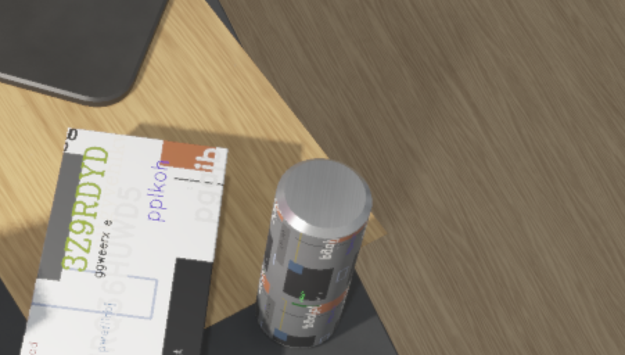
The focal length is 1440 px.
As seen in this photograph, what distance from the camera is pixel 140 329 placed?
805 mm

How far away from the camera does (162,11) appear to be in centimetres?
101.4

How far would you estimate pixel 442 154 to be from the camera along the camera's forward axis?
6.777ft

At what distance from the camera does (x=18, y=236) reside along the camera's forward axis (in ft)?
2.97

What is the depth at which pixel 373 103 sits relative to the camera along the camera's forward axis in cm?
210.3

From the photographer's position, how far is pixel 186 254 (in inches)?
32.91

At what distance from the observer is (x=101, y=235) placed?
32.92 inches

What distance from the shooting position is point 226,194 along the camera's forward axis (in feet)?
3.09
